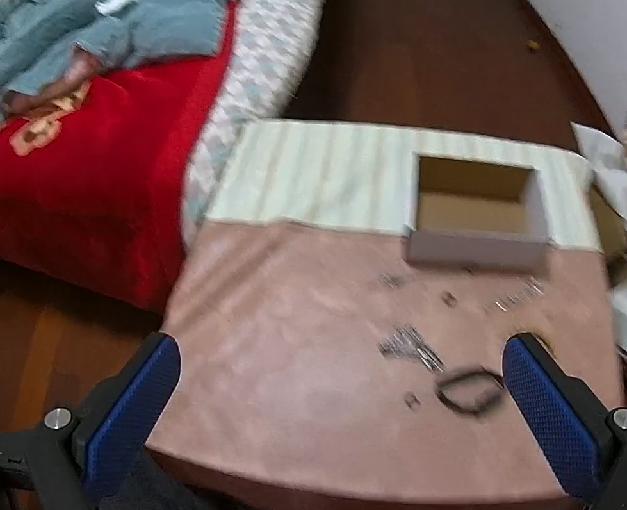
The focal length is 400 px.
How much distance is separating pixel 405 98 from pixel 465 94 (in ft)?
0.816

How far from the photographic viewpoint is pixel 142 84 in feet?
2.183

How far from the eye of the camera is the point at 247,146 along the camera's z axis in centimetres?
62.3

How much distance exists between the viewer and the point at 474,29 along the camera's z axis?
1.608 m

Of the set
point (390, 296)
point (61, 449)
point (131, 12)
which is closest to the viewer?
point (61, 449)

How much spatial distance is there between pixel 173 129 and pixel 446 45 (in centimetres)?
147.3

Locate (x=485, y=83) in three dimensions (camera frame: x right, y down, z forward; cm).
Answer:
(69.1, -68.3, 136.3)

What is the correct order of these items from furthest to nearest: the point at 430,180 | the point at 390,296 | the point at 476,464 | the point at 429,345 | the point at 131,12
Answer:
the point at 131,12 > the point at 430,180 > the point at 390,296 > the point at 429,345 > the point at 476,464

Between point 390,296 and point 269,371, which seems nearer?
point 269,371

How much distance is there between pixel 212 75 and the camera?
669 millimetres

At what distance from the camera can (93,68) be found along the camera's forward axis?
2.333 ft

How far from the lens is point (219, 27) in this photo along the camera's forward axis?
2.404 ft

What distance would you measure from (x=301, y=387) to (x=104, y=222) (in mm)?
425

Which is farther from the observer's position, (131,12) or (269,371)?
(131,12)

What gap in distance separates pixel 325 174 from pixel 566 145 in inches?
43.16

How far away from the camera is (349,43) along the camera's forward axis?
62.05 inches

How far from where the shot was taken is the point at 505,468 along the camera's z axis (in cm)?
34.4

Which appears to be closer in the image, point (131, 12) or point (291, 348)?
point (291, 348)

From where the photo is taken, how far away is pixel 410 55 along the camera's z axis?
149.9cm

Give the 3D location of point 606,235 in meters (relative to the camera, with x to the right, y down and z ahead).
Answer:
(0.731, -0.033, 0.783)

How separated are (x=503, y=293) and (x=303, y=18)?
82.4cm

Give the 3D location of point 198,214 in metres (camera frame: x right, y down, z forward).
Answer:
(-0.171, -0.057, 0.561)

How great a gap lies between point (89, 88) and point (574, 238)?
37.59 inches
